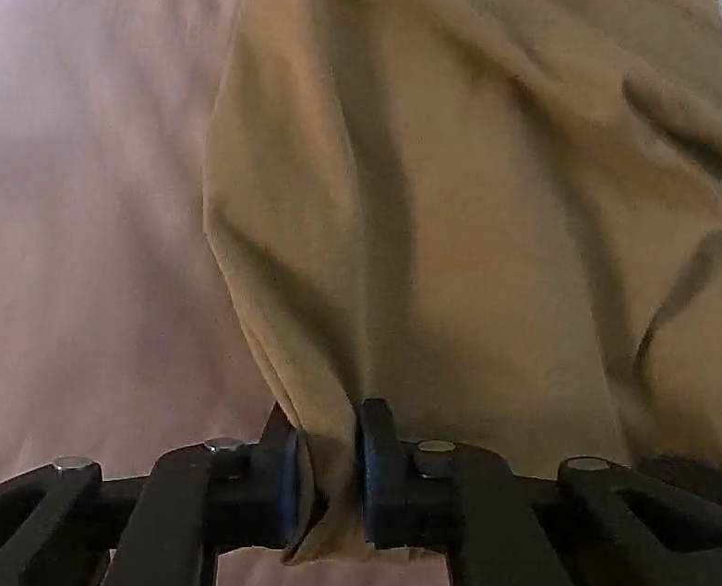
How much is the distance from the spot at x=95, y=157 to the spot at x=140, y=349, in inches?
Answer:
~2.2 inches.
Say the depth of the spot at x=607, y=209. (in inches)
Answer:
~7.1 inches.
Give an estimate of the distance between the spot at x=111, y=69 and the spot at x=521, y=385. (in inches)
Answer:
~5.7 inches.
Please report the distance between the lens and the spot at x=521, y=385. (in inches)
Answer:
~6.6 inches.
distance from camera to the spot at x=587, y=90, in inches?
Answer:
~6.8 inches.
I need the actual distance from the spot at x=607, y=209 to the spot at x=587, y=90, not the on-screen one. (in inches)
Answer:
~1.3 inches.
